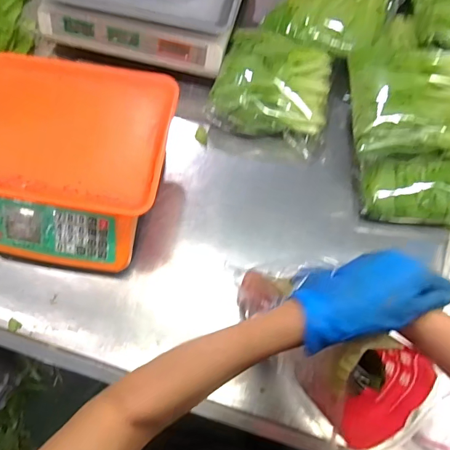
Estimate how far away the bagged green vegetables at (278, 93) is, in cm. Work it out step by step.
Endpoints: (212, 86), (326, 123)
Actual size ≈ 20.5 cm
Size in pixels = √((326 - 212)² + (123 - 86)²) = 120 px
Focal length ≈ 410 px
Distance = focal length × actual size / size in pixels = 410 × 20.5 / 120 = 70.0 cm
